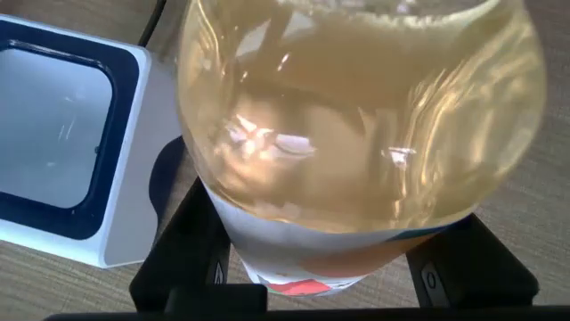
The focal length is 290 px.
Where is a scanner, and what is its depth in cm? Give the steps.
Location: (61, 169)
Edge pixels: (91, 37), (91, 264)
Span in pixels = 264 - 37 = 227 px
Real span ≈ 10.5 cm
Depth = focal length * real span / span in pixels = 290 * 10.5 / 227 = 13.4 cm
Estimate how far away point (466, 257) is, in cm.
7.2
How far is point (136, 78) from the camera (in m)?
0.130
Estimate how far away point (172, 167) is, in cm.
17.7
